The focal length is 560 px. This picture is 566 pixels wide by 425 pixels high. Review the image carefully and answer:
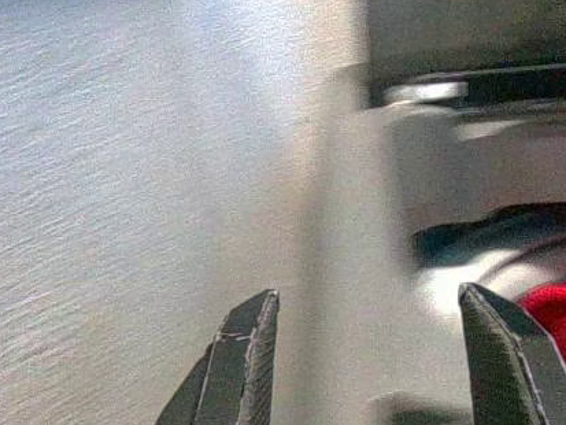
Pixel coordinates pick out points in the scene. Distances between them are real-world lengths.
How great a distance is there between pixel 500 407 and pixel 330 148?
0.305m

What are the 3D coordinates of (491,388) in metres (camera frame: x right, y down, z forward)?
(0.033, 0.028, 0.087)

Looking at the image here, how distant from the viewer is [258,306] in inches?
3.85

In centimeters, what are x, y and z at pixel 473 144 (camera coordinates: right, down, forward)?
(14.2, -5.0, 41.6)

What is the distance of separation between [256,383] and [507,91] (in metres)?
0.393

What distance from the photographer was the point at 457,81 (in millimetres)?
423

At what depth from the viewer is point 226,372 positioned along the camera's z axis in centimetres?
8.0

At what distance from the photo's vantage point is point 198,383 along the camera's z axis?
79 mm

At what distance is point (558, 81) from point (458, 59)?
75mm

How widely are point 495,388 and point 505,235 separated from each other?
0.396 meters

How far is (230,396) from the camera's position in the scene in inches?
2.99

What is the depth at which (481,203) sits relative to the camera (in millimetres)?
438

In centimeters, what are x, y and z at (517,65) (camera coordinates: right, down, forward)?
(17.7, -11.1, 42.0)

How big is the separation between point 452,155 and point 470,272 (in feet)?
0.309

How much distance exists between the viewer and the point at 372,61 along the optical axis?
429mm

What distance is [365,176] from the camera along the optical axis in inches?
13.98

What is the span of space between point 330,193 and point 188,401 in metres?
0.254

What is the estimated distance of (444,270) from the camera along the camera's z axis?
0.434m
